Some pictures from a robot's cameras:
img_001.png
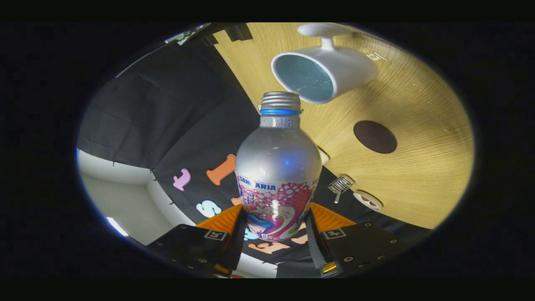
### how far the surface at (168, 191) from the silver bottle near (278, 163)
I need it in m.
About 1.268 m.

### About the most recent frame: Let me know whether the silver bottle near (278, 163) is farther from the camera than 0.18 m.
No

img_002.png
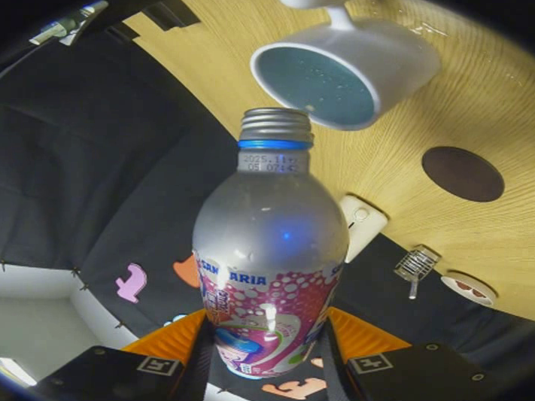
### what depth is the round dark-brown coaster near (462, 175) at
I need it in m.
0.185 m from the camera.

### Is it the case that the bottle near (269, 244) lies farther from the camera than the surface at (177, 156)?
No

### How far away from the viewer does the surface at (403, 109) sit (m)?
Maybe 0.183 m.

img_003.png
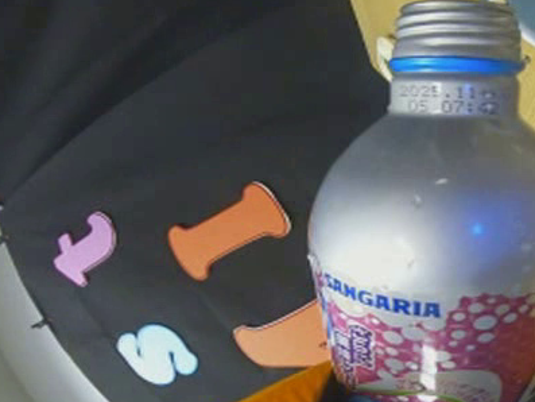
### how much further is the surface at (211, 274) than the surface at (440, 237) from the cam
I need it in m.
About 0.849 m.

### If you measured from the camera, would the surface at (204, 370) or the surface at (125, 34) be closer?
Should be the surface at (125, 34).

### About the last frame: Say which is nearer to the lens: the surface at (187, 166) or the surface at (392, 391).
The nearer one is the surface at (392, 391).

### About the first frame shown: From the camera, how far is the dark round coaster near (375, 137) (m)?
Depth: 0.196 m.

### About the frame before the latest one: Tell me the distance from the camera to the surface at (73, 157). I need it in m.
About 0.606 m from the camera.

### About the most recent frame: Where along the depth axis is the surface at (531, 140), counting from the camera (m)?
It's roughly 0.076 m from the lens.

